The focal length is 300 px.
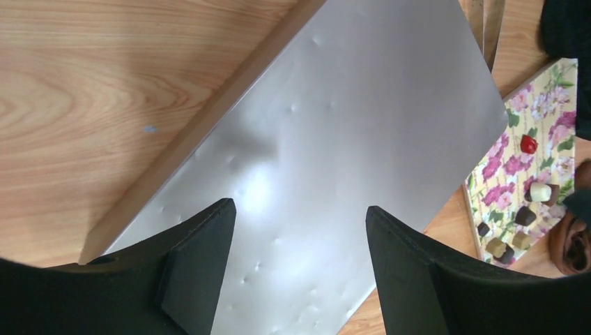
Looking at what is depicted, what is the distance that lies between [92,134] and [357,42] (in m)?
0.189

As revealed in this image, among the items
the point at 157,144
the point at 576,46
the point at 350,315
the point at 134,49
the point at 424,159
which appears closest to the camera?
the point at 134,49

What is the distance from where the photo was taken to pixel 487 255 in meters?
0.476

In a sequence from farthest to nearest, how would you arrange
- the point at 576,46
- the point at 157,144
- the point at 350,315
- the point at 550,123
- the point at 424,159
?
the point at 550,123, the point at 576,46, the point at 350,315, the point at 424,159, the point at 157,144

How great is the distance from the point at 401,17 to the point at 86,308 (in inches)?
8.61

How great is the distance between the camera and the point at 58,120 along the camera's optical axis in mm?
194

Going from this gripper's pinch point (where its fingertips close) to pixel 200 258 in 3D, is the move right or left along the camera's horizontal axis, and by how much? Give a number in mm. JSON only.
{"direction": "left", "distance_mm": 33}

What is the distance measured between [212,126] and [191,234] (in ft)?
0.294

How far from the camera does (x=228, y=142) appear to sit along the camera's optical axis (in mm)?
177

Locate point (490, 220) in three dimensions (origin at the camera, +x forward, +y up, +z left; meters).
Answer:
(0.446, -0.075, -0.284)

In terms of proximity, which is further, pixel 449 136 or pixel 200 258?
pixel 449 136

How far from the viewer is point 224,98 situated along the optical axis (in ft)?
0.601

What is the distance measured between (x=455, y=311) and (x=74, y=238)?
0.844 feet

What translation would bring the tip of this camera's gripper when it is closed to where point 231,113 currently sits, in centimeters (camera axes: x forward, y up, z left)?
(2.3, 5.1, 3.9)

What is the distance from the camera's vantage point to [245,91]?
17.3 cm

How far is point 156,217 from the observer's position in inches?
6.79

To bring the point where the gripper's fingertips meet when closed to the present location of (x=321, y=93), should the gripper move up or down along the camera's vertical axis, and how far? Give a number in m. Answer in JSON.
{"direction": "up", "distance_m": 0.067}

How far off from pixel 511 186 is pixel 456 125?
0.872 feet

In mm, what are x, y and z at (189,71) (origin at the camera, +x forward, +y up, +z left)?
(217, 72, 80)

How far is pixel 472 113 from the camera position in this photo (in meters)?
0.251

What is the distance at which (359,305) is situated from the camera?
0.874 ft

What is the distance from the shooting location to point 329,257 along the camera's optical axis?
23.6 cm

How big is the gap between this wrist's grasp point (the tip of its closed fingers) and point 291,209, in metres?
0.060

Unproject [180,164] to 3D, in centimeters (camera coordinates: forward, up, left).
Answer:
(17.0, 0.4, 6.8)

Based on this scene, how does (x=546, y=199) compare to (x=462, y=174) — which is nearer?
(x=462, y=174)

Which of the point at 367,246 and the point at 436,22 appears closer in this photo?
the point at 436,22

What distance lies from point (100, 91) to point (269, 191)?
0.430 feet
